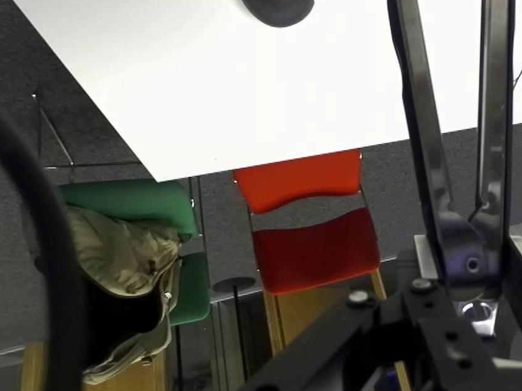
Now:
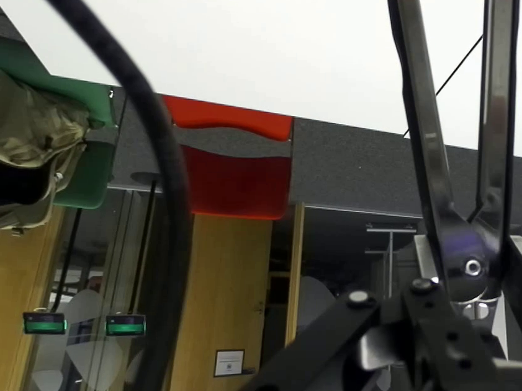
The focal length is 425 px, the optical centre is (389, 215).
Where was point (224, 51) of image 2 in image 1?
[314, 91]
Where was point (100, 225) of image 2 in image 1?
[197, 345]
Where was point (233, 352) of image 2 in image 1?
out of view
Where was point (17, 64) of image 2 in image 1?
[110, 201]
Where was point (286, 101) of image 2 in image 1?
[376, 128]
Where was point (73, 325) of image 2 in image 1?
out of view
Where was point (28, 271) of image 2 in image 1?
out of view
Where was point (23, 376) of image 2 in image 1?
out of view
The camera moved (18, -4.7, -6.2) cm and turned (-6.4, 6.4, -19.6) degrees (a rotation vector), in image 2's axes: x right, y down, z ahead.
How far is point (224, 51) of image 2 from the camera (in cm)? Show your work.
Same point in image 1: (314, 91)
Lens distortion: small
Corrected for the turn = (314, 91) rotated by (6.4, -6.4, 19.6) degrees = (318, 7)
Parallax in x = 318 − 224 = 94 px
Pixels from centre = 318 − 389 = -71 px
Depth = (focal length × move right − pixels from centre × move ahead) / parallax = (425 × 18 − (-71) × (-6.2)) / 94 = (7650 − 440.2) / 94 = 7209.8 / 94 = 76.7 cm
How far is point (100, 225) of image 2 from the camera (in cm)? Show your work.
Same point in image 1: (197, 345)
Lens distortion: small
Corrected for the turn = (197, 345) rotated by (6.4, -6.4, 19.6) degrees = (115, 220)
Parallax in x = 115 − 100 = 15 px
Pixels from centre = 115 − 389 = -274 px
Depth = (focal length × move right − pixels from centre × move ahead) / parallax = (425 × 18 − (-274) × (-6.2)) / 15 = (7650 − 1698.8) / 15 = 5951.2 / 15 = 396.7 cm
